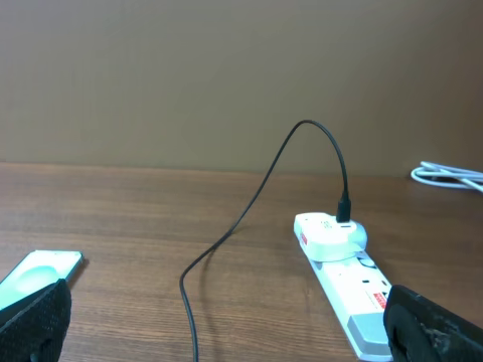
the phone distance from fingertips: 0.35 m
